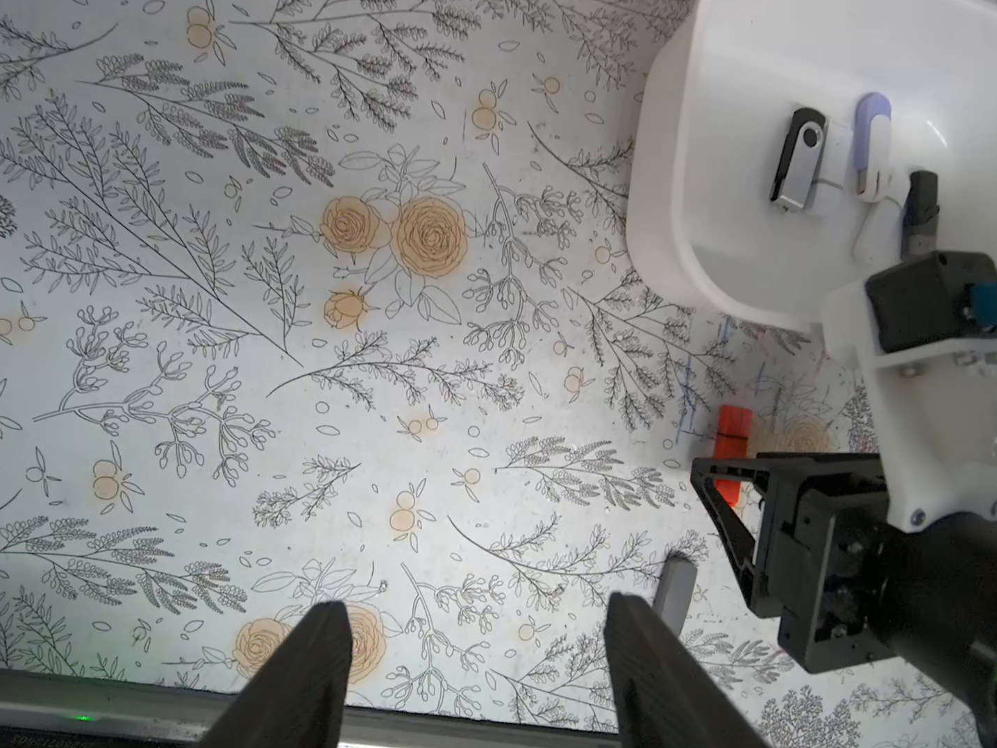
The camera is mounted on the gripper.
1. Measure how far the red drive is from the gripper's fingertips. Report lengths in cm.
My estimate: 24.3 centimeters.
